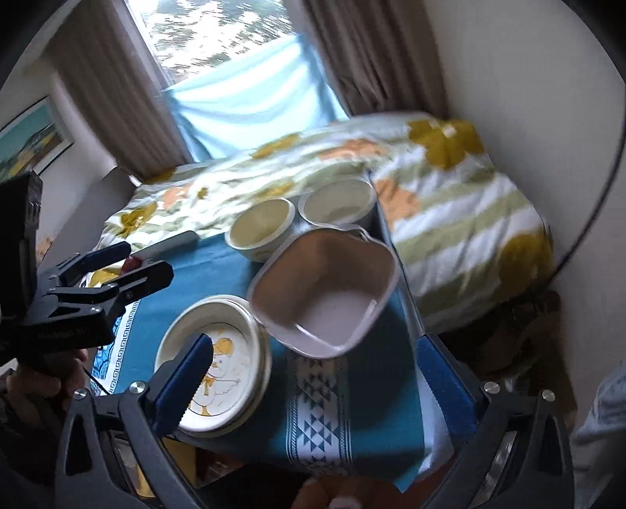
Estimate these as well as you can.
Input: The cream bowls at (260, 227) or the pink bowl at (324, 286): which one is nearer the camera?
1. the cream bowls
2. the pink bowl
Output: 2
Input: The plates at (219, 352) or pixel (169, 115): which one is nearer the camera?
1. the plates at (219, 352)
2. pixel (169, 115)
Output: 1
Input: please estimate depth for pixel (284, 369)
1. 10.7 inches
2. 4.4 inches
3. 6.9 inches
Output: 1
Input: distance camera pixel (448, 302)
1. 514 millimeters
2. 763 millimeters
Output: 1
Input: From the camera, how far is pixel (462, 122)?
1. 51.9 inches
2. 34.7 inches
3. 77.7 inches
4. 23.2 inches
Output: 4
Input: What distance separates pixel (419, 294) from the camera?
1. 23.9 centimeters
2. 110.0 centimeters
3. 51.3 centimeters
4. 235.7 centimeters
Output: 3
